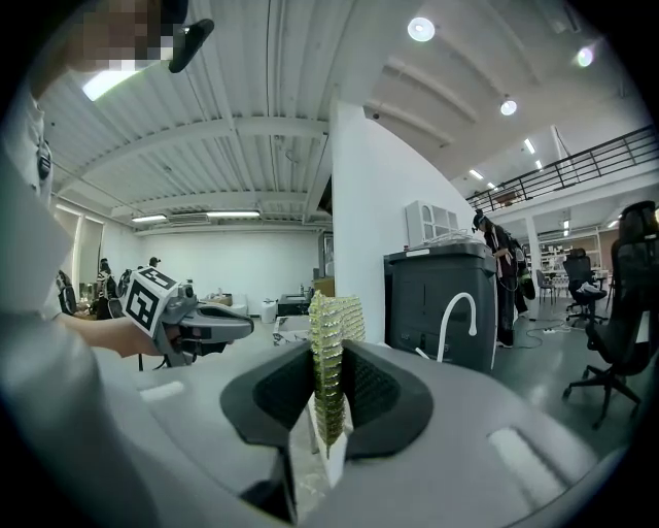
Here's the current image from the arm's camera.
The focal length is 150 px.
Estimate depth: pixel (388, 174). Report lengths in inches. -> 79.7 in
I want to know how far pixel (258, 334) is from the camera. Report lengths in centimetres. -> 276.5 cm
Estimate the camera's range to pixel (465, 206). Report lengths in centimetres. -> 249.1 cm
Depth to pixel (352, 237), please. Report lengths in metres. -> 0.863 m
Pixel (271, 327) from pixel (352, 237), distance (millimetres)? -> 3122 mm
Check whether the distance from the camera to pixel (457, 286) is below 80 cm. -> yes
